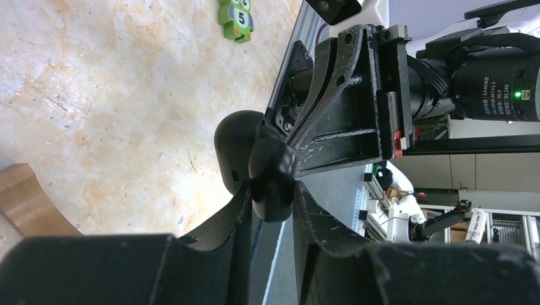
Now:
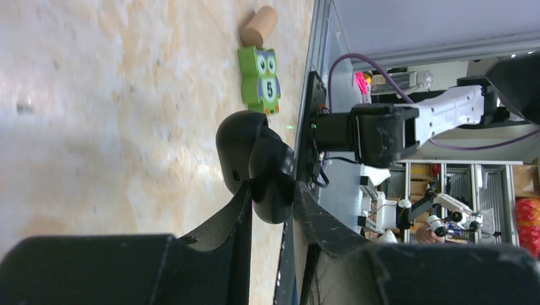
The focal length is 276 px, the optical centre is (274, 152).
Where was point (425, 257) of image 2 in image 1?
on the gripper
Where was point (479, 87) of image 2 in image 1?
hidden
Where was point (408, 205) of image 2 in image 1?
[421, 221]
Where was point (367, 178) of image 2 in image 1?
[371, 175]
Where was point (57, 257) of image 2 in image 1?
on the gripper
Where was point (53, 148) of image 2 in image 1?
out of view
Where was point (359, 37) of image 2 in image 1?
hidden
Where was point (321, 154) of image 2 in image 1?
[301, 107]
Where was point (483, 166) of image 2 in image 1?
[536, 218]
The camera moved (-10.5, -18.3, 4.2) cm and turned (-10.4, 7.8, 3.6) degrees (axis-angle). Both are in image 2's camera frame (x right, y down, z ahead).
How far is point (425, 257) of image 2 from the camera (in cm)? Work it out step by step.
Same point in image 1: it moves with the camera, so can't triangulate
Depth by eye ≈ 3.2 cm
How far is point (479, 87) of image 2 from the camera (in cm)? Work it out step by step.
Same point in image 1: hidden, so can't triangulate
Depth by eye ≈ 45.7 cm
